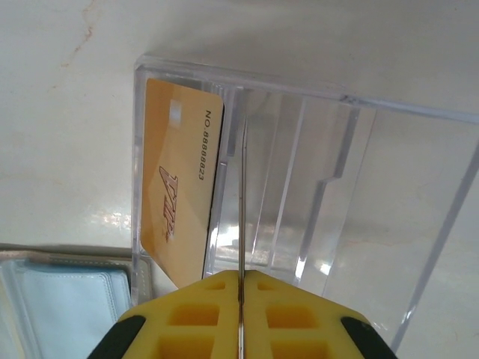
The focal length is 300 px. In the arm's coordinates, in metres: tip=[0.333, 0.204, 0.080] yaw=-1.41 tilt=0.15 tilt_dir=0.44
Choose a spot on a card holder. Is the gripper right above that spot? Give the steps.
Card holder: pixel (65, 306)
Spot straight below the gripper: (246, 205)
Error right in the picture ≈ -0.107 m
Error up in the picture ≈ -0.065 m
Picture right, in the arm's axes = (cos(yaw), sin(yaw)) = (cos(-1.41), sin(-1.41)) = (0.160, -0.987)
Picture up, in the arm's axes = (-sin(yaw), cos(yaw)) = (0.987, 0.160)
Move = error right × picture right + error up × picture up = -0.107 × (0.160, -0.987) + (-0.065) × (0.987, 0.160) = (-0.081, 0.095) m
Target = tip + move = (0.333, 0.204) + (-0.081, 0.095) = (0.252, 0.299) m
Distance to move = √((-0.081)² + 0.095²) = 0.125 m
Lined up (within 0.02 m)? 0.125 ≥ 0.02, so no
